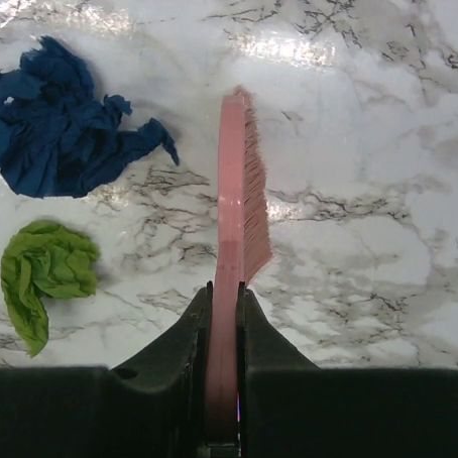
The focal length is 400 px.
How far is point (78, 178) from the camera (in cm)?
23.6
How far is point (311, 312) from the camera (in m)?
0.306
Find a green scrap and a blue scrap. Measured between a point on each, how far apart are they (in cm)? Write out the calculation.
Green scrap: at (46, 259), depth ≈ 25.9 cm
Blue scrap: at (53, 141), depth ≈ 22.5 cm
Gap across the image ≈ 7.2 cm
Depth gap = 25.9 - 22.5 = 3.4 cm
Total distance = √(gap across the image² + depth gap²) = √(7.2² + 3.4²) = 8.0 cm
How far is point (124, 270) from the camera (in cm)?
28.1
